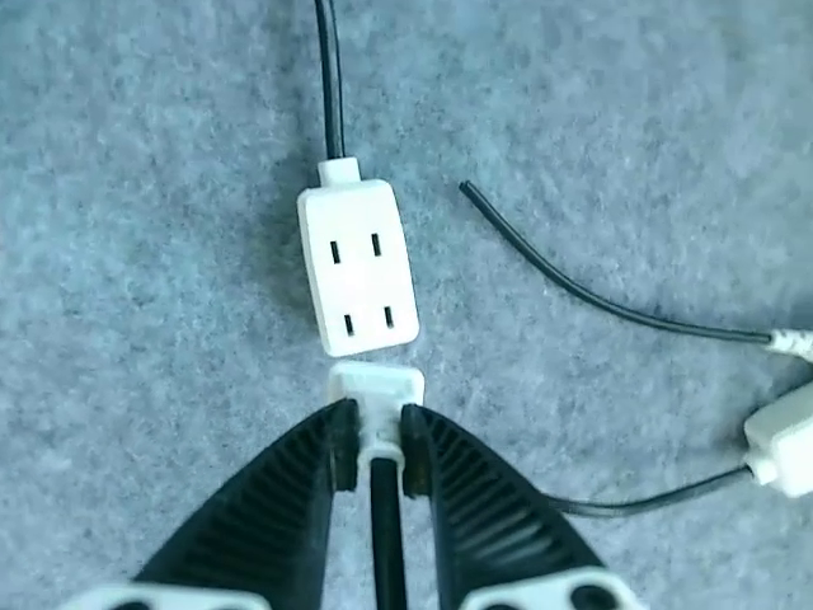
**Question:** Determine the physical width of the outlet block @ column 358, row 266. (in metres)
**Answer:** 0.029 m

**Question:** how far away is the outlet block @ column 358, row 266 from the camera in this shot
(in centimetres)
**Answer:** 16.4 cm

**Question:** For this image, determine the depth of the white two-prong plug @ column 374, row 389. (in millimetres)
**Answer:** 132 mm

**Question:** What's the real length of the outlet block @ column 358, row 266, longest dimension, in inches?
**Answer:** 2.2 in

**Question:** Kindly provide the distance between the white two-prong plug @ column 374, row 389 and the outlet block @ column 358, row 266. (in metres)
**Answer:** 0.045 m

